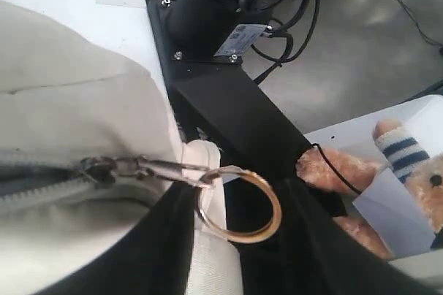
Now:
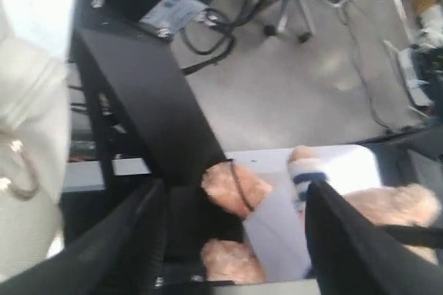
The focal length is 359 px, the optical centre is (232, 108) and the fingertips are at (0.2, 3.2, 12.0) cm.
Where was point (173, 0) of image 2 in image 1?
[239, 31]
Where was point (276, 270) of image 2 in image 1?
[398, 238]
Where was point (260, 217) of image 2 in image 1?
[368, 197]
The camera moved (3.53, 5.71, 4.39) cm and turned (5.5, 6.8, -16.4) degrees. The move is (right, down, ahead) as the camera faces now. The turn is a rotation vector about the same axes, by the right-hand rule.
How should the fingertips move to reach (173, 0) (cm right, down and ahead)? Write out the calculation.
In image 1: (239, 31)
Lens distortion: small
With the camera's turn undone = (239, 31) rotated by (-5.5, -6.8, 16.4) degrees = (213, 65)
Disparity in y = 65 - 0 = 65 px
Pixels from centre = 65 - 108 = -43 px
Depth = (focal length · move down - pixels from centre · move ahead) / disparity = (359 · 5.71 - (-43) · 4.39) / 65 = (2049.89 - (-188.77)) / 65 = 2238.66 / 65 = 34.4 cm
Right of the camera = (x - centre x) · depth / focal length = (173 - 232) · 34.4 / 359 = -5.7 cm
Down from the camera = (y - centre y) · depth / focal length = (0 - 108) · 34.4 / 359 = -10.3 cm
Offset = (right, down, depth) - fingertips = (-5.7, -10.3, 34.4) - (0.2, 3.2, 12.0) = (-5.9, -13.5, 22.4) cm
Between the fingers? no
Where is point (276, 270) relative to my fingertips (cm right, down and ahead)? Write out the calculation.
In image 1: (398, 238)
Lens distortion: small
With the camera's turn undone = (398, 238) rotated by (-5.5, -6.8, 16.4) degrees = (308, 308)
Disparity in y = 308 - 270 = 38 px
Pixels from centre = 308 - 108 = 200 px
Depth = (focal length · move down - pixels from centre · move ahead) / disparity = (359 · 5.71 - 200 · 4.39) / 38 = (2049.89 - 878) / 38 = 1171.89 / 38 = 30.8 cm
Right of the camera = (x - centre x) · depth / focal length = (276 - 232) · 30.8 / 359 = 3.8 cm
Down from the camera = (y - centre y) · depth / focal length = (270 - 108) · 30.8 / 359 = 13.9 cm
Offset = (right, down, depth) - fingertips = (3.8, 13.9, 30.8) - (0.2, 3.2, 12.0) = (3.6, 10.7, 18.8) cm
Between the fingers? no
